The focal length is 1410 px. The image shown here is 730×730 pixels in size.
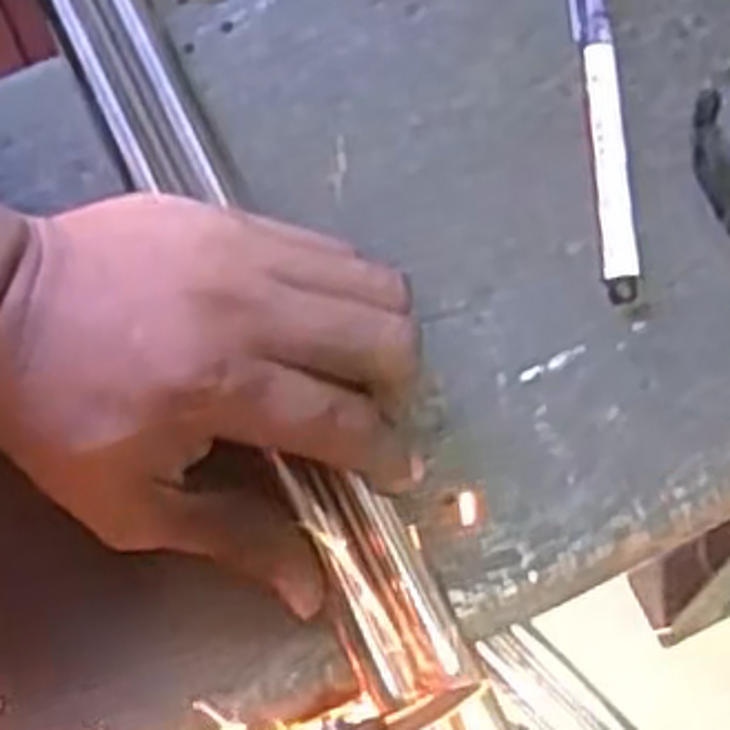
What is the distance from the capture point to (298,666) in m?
0.47

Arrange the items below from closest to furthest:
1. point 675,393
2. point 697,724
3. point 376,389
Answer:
point 376,389, point 675,393, point 697,724

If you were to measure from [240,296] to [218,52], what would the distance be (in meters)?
0.13

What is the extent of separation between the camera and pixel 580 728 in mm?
849

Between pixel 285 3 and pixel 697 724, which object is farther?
pixel 697 724

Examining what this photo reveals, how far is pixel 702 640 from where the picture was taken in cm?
86.1

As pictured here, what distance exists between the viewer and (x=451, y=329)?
19.18 inches

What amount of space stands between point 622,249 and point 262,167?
0.13m

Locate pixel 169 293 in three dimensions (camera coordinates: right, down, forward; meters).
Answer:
(-0.057, -0.021, 0.419)

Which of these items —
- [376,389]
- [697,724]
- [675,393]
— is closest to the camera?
[376,389]

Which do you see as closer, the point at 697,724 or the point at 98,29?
the point at 98,29

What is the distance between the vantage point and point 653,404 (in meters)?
0.47

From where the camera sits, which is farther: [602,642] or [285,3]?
[602,642]

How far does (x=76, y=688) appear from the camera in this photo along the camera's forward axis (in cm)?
46.6

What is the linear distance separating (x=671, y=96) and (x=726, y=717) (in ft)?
1.60

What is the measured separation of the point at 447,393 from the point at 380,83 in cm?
11.3

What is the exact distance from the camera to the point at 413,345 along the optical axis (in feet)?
1.39

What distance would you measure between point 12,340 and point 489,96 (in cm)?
18.8

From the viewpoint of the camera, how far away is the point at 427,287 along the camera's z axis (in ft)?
1.59

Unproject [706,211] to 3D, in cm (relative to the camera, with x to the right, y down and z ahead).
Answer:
(11.9, -5.4, 48.6)

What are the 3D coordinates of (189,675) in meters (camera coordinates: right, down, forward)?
(-0.057, 0.102, 0.469)

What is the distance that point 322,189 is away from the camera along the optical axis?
49.3 cm

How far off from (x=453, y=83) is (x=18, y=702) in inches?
10.03
